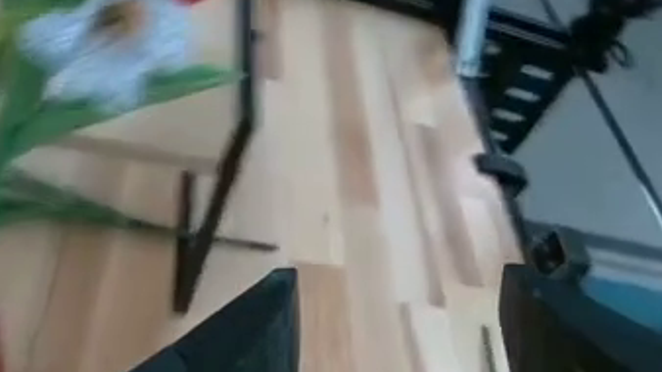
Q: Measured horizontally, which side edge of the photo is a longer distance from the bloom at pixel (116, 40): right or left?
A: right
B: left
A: A
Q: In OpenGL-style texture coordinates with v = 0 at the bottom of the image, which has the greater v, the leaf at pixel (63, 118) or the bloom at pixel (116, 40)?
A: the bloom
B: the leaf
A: A
